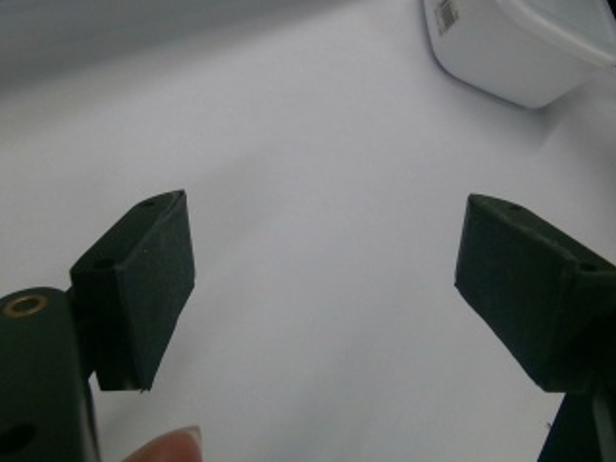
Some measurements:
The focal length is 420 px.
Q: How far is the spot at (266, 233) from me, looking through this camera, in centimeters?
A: 18.8 centimeters.
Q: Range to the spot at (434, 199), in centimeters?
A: 24.9 centimeters.
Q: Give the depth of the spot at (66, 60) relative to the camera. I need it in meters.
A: 0.174 meters.
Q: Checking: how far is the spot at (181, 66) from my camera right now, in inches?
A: 7.9 inches.
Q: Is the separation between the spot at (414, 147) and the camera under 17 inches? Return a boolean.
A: True
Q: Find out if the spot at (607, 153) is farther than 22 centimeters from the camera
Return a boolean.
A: True
